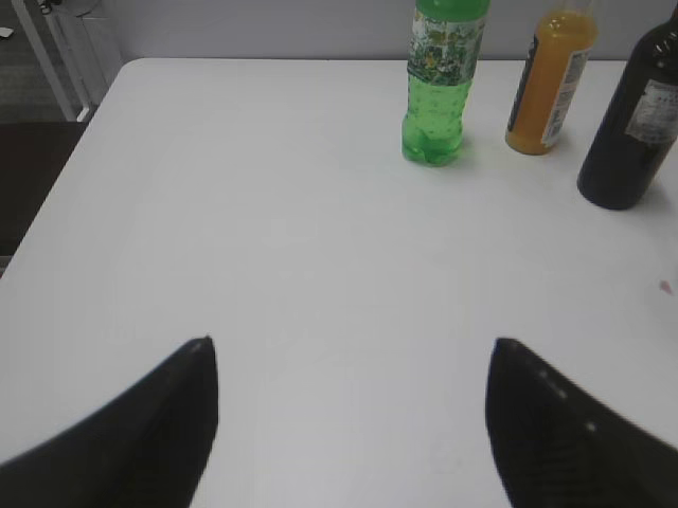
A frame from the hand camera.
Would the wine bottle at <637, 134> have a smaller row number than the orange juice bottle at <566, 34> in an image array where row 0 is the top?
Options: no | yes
no

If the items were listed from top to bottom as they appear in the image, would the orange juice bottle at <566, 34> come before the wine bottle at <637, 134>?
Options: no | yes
yes

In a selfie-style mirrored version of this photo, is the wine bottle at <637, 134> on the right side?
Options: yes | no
no

